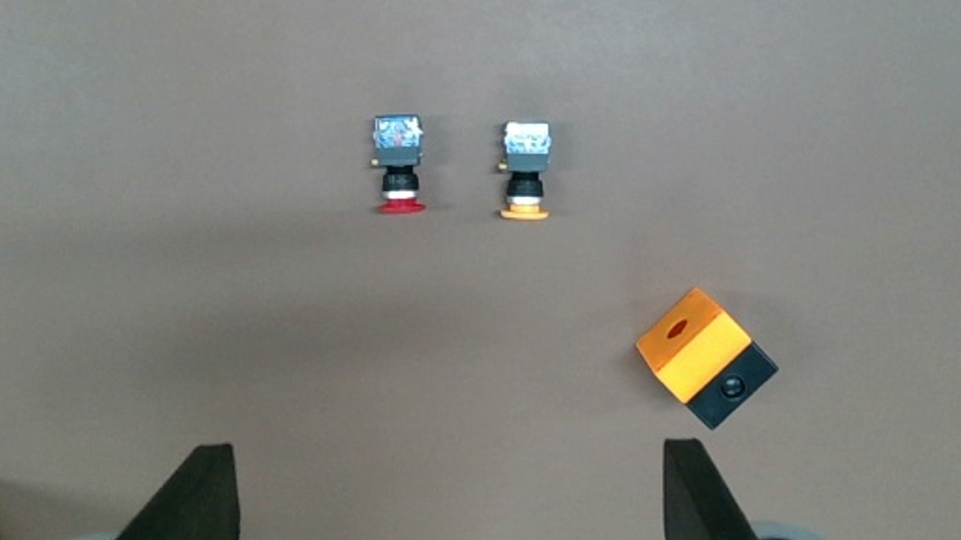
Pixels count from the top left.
Q1. Would you be wrong to say the orange-and-black cube at <704, 357> is in neither the centre nor the right of the picture?
A1. yes

Q2. If a scanner swept across the photo starting from its left edge, which would it reach first, the orange-and-black cube at <704, 357> or the red-capped button at <398, 165>?
A2. the red-capped button

Q3. To back off from the red-capped button at <398, 165>, should the gripper head left or right in the camera's view?
A3. right

